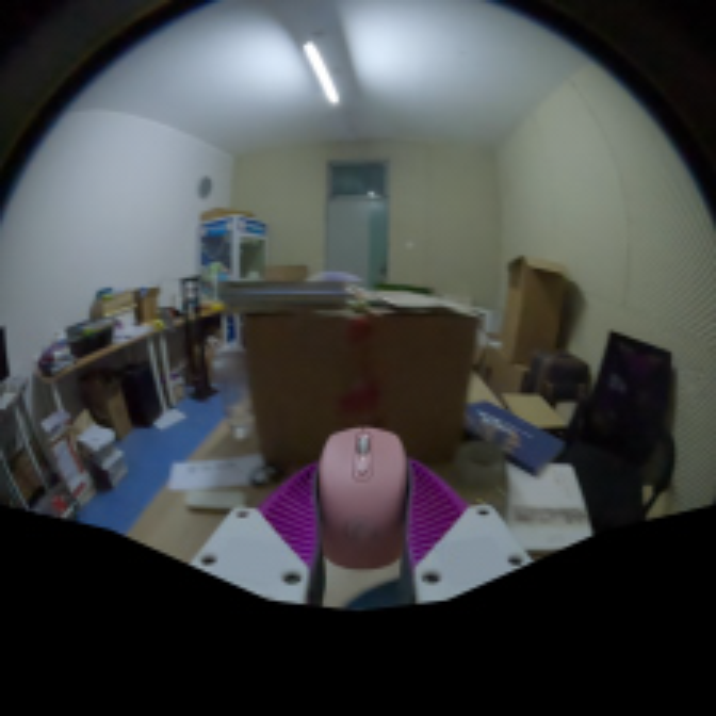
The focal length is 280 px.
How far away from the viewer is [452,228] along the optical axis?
3439 millimetres

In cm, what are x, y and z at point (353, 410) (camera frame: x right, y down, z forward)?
(-0.9, 9.6, 49.5)

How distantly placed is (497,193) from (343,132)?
7.847 ft

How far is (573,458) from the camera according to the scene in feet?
2.793

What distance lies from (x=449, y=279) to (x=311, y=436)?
11.828 feet

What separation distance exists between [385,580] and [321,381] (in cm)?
33.9

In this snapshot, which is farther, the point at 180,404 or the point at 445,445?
the point at 180,404

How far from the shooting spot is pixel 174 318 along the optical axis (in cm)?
229.6

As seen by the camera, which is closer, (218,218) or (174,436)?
(174,436)

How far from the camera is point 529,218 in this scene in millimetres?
2409

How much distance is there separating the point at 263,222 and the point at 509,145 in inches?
146.87

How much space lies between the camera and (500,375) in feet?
7.043

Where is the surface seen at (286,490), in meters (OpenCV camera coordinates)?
(-0.033, 0.061, 0.115)

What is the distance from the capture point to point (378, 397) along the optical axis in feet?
1.606

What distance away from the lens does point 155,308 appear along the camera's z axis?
2.107 meters

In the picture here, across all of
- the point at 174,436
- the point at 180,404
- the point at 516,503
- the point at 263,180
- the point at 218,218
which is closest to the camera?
the point at 516,503

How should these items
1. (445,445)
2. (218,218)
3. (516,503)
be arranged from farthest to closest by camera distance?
(218,218) > (445,445) > (516,503)

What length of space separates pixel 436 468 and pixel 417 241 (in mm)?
3576

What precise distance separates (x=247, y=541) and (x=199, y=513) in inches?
17.42

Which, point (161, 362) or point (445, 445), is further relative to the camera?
point (161, 362)

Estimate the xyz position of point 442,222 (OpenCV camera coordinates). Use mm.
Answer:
(1165, -1870, 3434)

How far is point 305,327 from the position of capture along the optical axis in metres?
0.449

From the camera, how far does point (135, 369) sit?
1.754m
